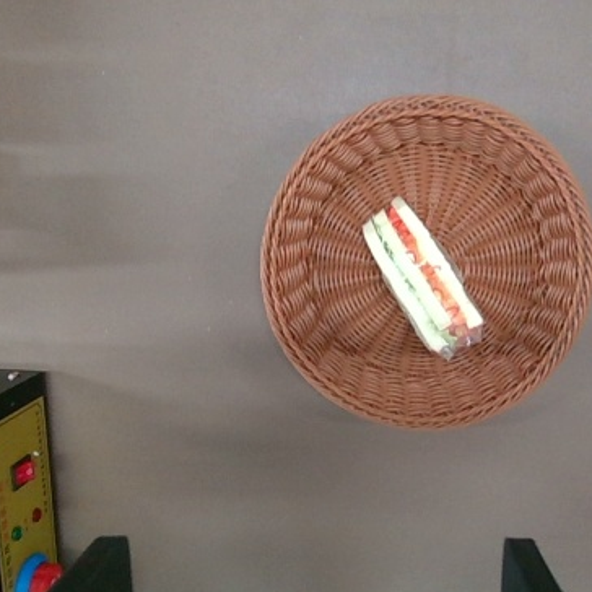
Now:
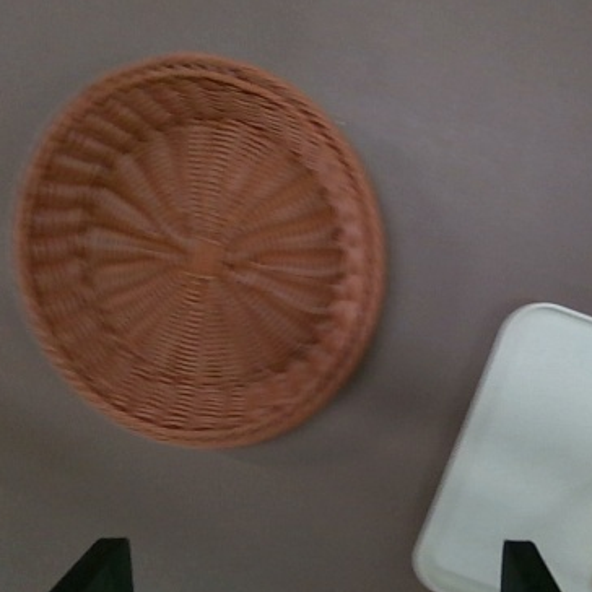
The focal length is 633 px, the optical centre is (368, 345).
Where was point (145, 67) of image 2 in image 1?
[348, 123]
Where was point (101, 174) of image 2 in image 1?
[313, 226]
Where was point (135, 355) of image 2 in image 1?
[381, 367]
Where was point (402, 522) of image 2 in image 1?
out of view
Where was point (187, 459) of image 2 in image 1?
[444, 440]
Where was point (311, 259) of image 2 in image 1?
[512, 238]
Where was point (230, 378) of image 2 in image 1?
[468, 359]
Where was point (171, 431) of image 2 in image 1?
[445, 417]
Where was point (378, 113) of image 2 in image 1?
[532, 98]
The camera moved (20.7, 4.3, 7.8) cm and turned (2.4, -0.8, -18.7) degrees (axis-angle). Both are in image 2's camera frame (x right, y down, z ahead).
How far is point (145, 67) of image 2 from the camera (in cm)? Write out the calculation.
In image 1: (348, 123)
Lens distortion: small
Without the rotation = (348, 123) rotated by (-2.4, 0.8, 18.7) degrees = (424, 158)
Disparity in x = 424 - 145 = 279 px
Pixels from centre = 424 - 368 = 56 px
Depth = (focal length * move right - pixels from centre * move ahead) / disparity = (633 * 20.7 - 56 * 7.8) / 279 = (13103.1 - 436.8) / 279 = 12666.3 / 279 = 45.4 cm
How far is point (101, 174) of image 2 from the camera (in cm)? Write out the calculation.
In image 1: (313, 226)
Lens distortion: small
Without the rotation = (313, 226) rotated by (-2.4, 0.8, 18.7) degrees = (359, 243)
Disparity in x = 359 - 101 = 258 px
Pixels from centre = 359 - 368 = -9 px
Depth = (focal length * move right - pixels from centre * move ahead) / disparity = (633 * 20.7 - (-9) * 7.8) / 258 = (13103.1 - (-70.2)) / 258 = 13173.3 / 258 = 51.1 cm
